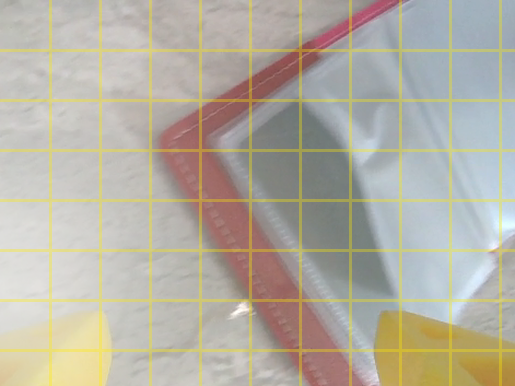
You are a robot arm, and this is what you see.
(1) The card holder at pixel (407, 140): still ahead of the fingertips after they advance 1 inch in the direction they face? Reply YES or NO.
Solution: YES.
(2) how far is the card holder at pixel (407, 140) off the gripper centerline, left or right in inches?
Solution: 2.2 inches right.
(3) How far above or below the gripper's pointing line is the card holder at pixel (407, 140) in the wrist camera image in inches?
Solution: 0.8 inches up.
